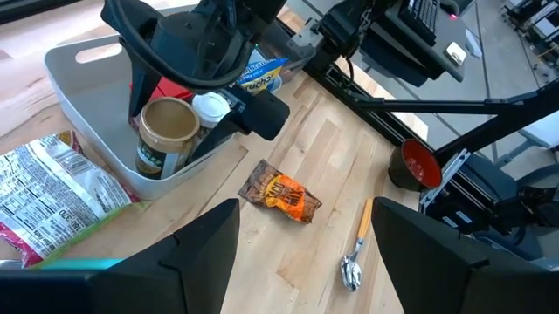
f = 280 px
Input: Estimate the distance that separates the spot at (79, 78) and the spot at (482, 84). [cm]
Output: The distance is about 418.5 centimetres.
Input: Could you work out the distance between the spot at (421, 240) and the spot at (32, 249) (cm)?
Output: Roughly 31.7 centimetres.
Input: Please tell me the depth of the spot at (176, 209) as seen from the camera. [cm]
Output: About 36.6 centimetres from the camera.
